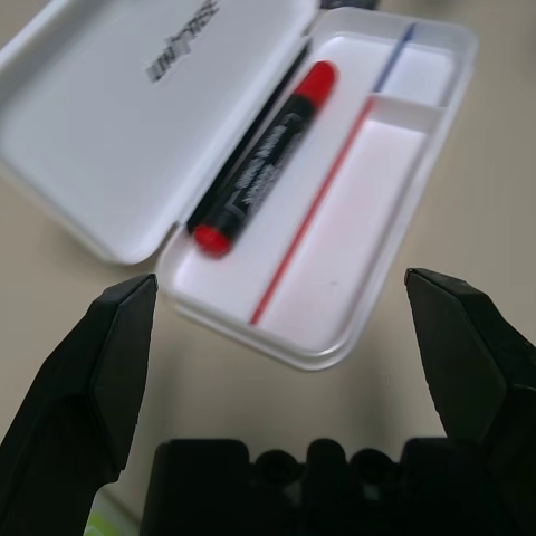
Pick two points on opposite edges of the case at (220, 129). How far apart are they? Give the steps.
Physical size: about 16.8 cm
Edges: (11, 40), (413, 211)
Size in pixels = sqrt((413 - 11)^2 + (211 - 40)^2) = 437 px
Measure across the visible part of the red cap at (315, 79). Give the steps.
Physical size: about 1.5 cm
Edges: (307, 74), (330, 90)
Size in pixels = sqrt((330 - 307)^2 + (90 - 74)^2) = 28 px
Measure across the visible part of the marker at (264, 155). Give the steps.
Physical size: about 1.7 cm
Edges: (253, 147), (282, 168)
Size in pixels = sqrt((282 - 253)^2 + (168 - 147)^2) = 36 px
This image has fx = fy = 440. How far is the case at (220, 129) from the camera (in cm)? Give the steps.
Distance from the camera = focal length * physical size / size in pixels = 440 * 16.8 / 437 = 16.9 cm
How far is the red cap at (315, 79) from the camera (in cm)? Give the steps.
Distance from the camera = focal length * physical size / size in pixels = 440 * 1.5 / 28 = 23.6 cm
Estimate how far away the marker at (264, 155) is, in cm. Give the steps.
Distance from the camera = focal length * physical size / size in pixels = 440 * 1.7 / 36 = 20.8 cm
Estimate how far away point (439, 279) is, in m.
0.109
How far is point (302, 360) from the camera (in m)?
0.172
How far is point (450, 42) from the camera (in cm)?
24.0
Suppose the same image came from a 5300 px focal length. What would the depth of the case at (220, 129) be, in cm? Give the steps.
Distance from the camera = focal length * physical size / size in pixels = 5300 * 16.8 / 437 = 203.8 cm
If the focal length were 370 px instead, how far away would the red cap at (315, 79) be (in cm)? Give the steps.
Distance from the camera = focal length * physical size / size in pixels = 370 * 1.5 / 28 = 19.8 cm
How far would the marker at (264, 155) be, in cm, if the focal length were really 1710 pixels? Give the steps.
Distance from the camera = focal length * physical size / size in pixels = 1710 * 1.7 / 36 = 80.8 cm
